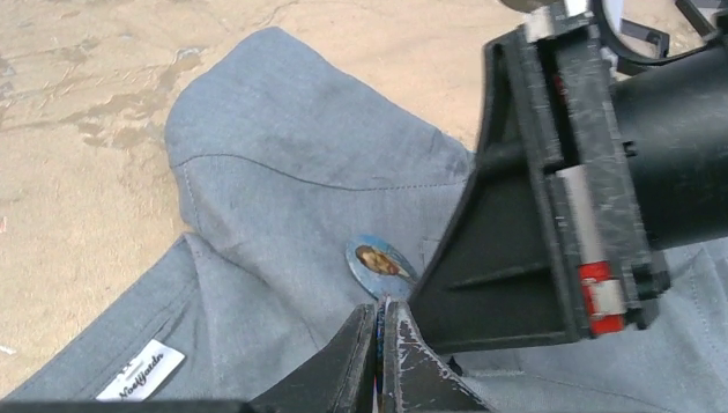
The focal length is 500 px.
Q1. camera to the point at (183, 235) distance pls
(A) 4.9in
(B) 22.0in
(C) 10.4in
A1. C

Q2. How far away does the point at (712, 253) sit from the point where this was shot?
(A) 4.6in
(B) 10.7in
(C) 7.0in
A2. B

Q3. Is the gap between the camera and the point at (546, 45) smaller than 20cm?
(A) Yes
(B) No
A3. A

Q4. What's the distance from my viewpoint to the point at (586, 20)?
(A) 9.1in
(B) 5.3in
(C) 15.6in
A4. B

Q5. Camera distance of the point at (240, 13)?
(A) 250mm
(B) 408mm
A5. B

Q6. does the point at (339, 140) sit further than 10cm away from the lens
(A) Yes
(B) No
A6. A

